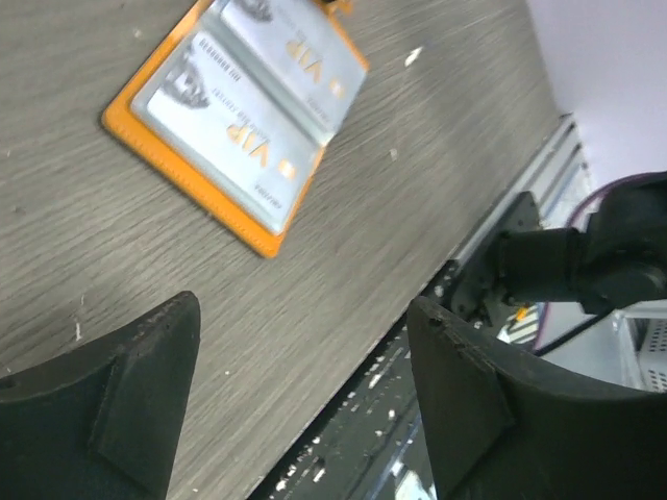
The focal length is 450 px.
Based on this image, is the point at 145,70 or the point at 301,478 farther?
the point at 301,478

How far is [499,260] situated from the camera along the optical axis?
0.394 m

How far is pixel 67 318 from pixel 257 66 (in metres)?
0.151

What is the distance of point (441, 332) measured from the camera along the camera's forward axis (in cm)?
11.1

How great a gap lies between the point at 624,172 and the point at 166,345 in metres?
0.669

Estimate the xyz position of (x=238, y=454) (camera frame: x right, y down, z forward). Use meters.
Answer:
(-0.047, 0.100, 0.216)

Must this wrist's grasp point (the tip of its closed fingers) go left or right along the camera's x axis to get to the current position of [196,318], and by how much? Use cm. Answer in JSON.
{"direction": "left", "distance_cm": 3.4}

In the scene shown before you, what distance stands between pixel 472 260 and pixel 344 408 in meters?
0.179

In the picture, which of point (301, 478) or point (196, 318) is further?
point (301, 478)

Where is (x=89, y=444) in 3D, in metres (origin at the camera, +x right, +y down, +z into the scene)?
(-0.040, 0.032, 0.072)

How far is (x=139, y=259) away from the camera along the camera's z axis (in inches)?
7.46

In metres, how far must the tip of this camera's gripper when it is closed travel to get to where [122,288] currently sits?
0.085

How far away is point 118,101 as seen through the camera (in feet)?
0.603

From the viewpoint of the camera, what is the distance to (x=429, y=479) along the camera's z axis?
0.316 metres

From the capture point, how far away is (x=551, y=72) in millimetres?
583

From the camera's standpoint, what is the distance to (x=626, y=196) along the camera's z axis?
33.4 centimetres

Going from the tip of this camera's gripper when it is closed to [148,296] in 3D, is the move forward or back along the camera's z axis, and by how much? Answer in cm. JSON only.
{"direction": "forward", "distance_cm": 4.2}

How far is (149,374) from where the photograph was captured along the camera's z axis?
0.099m

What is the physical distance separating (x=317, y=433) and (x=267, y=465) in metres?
0.036

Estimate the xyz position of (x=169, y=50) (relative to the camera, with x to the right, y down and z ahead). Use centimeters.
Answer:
(-7.6, -9.2, 20.4)

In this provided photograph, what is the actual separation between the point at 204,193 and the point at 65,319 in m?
0.080

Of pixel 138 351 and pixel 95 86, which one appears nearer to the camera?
pixel 138 351

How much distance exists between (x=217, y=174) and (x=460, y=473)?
0.162 meters

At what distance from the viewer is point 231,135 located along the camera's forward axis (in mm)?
217

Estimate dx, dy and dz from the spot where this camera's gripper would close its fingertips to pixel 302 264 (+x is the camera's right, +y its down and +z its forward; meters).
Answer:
(-0.007, -0.011, 0.107)

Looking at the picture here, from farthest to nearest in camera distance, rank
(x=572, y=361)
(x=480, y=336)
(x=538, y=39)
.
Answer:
1. (x=538, y=39)
2. (x=572, y=361)
3. (x=480, y=336)

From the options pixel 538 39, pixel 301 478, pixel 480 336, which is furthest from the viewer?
pixel 538 39
